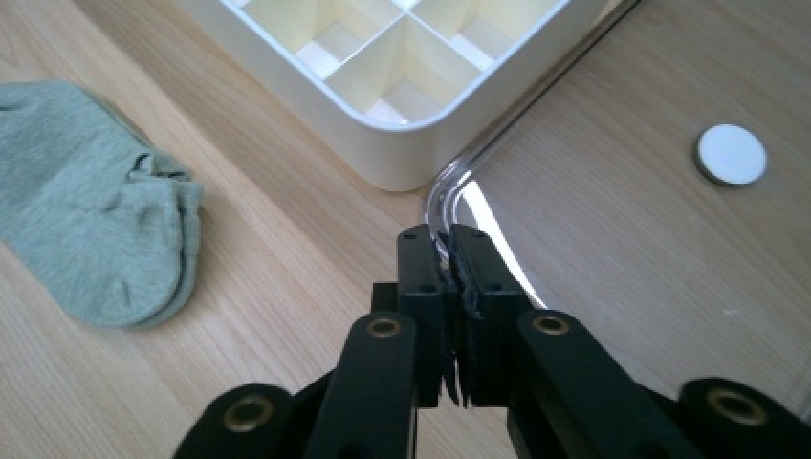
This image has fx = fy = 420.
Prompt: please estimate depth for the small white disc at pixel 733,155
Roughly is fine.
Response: 22 centimetres

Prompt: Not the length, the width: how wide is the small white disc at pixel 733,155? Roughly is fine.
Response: 4 centimetres

